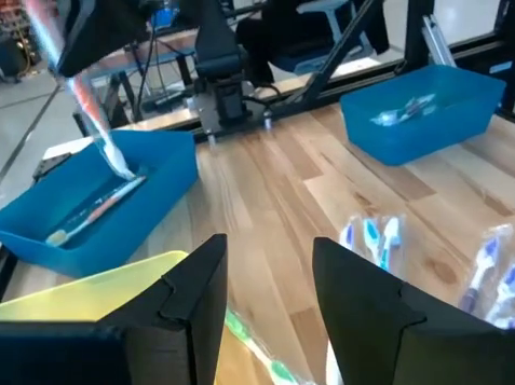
In which direction, left or right, would the yellow bin at x=80, y=301 need to slide to be horizontally centred in this wrist-camera image?
Right
The gripper won't move. Which way, right or left in this image, does the toothbrush at x=486, y=260 have to travel to get in line with it?
Left
